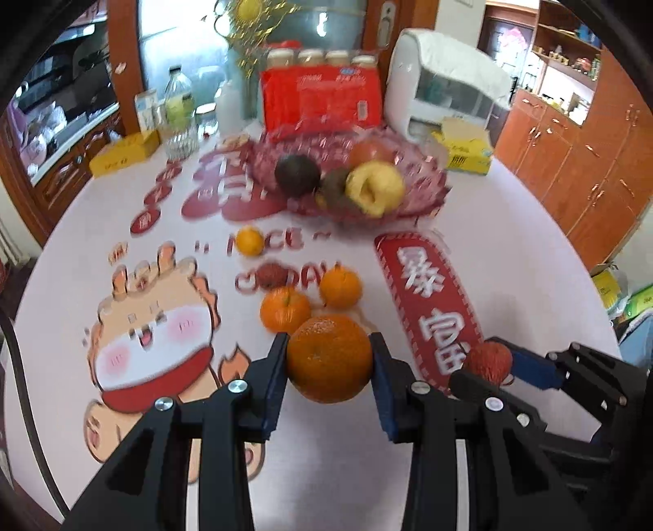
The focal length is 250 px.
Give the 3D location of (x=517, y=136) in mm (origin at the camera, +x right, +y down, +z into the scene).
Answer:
(1576, -1154, 1353)

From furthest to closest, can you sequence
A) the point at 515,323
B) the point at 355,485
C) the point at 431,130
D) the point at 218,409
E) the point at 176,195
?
the point at 431,130 > the point at 176,195 > the point at 515,323 > the point at 355,485 > the point at 218,409

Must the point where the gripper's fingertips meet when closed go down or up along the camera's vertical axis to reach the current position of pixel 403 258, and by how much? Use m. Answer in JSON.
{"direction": "up", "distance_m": 0.057}

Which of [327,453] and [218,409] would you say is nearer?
[218,409]

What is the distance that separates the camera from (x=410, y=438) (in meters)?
0.06

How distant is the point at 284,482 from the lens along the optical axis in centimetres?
14.8

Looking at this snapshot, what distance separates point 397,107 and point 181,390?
656 millimetres

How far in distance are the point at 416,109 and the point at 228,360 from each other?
572 millimetres

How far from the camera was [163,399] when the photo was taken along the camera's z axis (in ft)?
0.22

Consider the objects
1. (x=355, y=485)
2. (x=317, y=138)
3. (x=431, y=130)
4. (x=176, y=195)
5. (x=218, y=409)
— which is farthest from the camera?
(x=431, y=130)

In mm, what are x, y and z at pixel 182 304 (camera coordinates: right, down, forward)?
(-150, 29, 233)

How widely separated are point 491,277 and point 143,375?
0.43 metres

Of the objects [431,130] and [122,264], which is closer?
[122,264]

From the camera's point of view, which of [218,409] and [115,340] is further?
[115,340]

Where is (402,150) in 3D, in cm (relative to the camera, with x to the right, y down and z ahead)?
(12.8, -20.8, 36.3)

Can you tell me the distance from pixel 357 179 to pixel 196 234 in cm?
21.3

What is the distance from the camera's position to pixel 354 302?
23.5 centimetres

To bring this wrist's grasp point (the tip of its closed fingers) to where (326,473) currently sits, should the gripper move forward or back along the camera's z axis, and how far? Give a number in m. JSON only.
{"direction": "forward", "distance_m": 0.025}

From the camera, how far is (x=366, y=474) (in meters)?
0.16

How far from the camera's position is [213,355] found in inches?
8.14

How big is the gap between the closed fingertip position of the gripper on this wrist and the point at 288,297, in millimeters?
85

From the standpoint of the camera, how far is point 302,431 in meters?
0.18

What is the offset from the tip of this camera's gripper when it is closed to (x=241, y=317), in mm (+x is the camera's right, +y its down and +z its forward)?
(-80, 4, 102)

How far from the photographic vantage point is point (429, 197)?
11.28 inches

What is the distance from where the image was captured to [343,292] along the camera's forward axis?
0.23 metres

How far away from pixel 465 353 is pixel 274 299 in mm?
200

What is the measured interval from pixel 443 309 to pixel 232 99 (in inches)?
22.56
